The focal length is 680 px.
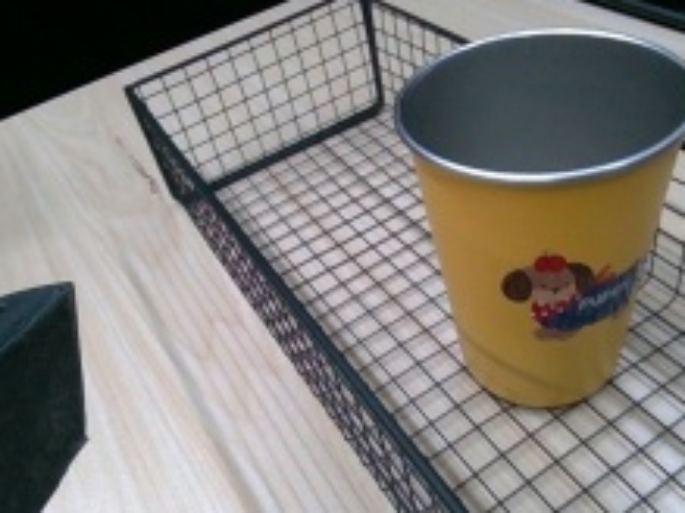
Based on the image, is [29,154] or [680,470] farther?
[29,154]

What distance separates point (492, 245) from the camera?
0.629 ft

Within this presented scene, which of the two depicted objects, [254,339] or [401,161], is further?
[401,161]

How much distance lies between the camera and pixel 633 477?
22.6 cm

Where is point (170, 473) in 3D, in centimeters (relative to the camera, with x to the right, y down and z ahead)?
(-6.6, 8.4, 26.0)

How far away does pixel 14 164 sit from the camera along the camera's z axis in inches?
18.50

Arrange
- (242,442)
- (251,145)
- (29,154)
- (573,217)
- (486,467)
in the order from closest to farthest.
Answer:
(573,217) < (486,467) < (242,442) < (251,145) < (29,154)

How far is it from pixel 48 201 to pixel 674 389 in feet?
1.19

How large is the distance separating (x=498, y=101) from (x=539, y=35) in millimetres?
26

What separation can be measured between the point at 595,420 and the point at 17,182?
0.39 metres

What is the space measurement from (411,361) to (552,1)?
347mm

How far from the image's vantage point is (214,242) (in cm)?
36.0

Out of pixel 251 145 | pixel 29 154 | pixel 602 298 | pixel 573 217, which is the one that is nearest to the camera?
pixel 573 217

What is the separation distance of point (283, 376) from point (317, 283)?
0.182 feet

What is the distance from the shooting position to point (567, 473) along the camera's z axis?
0.23 meters

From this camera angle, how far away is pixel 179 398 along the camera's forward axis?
0.29 m

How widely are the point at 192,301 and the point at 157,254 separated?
0.05 meters

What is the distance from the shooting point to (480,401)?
259mm

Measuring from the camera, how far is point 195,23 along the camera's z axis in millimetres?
970

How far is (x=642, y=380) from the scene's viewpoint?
252 mm

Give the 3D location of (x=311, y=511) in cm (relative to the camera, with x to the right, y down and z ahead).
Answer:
(-1.1, 9.0, 23.8)

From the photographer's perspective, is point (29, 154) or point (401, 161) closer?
point (401, 161)

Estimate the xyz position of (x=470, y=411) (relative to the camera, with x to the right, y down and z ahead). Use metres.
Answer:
(0.048, 0.059, 0.257)
